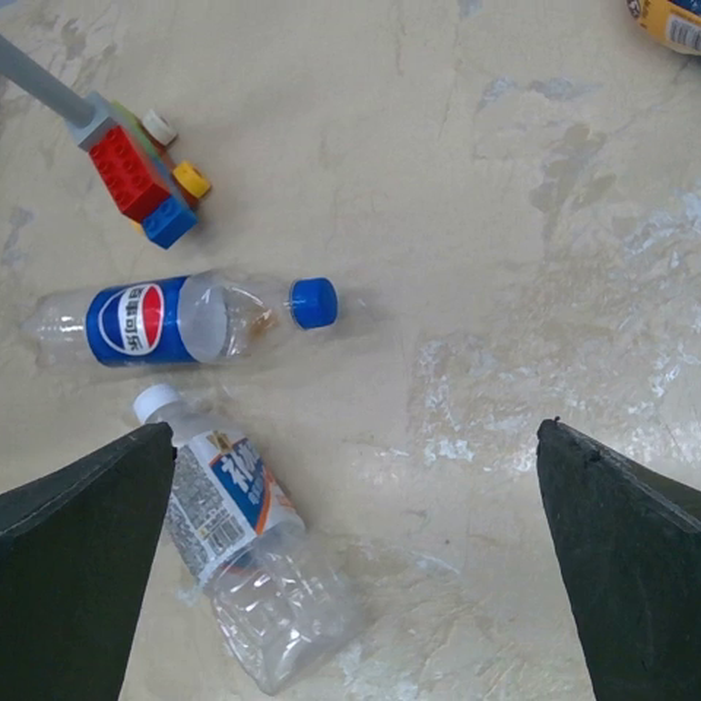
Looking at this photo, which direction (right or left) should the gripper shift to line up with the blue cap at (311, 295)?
left
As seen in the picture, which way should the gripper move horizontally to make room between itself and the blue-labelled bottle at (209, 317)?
right
